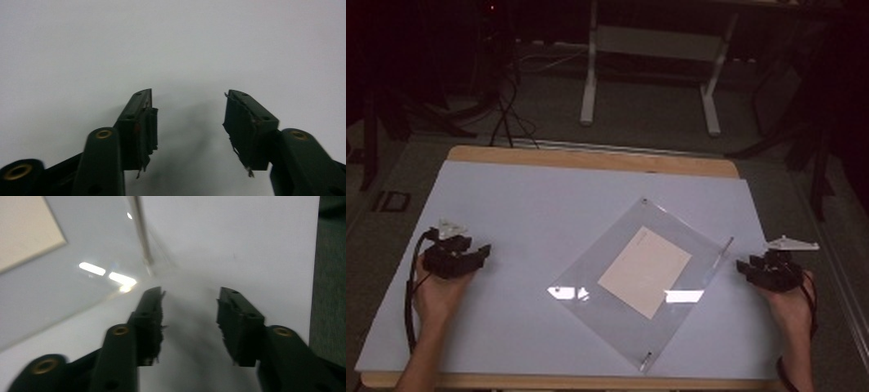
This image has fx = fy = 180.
- Which is the closer of the two, the paper at [24, 229] or point [322, 305]?
- Closer: the paper at [24, 229]
- Which is the closer of the two, point [307, 304] or the floor at [330, 277]?
- Closer: point [307, 304]
- Which is the closer of the two, point [33, 368] or point [62, 347]?
- Closer: point [33, 368]
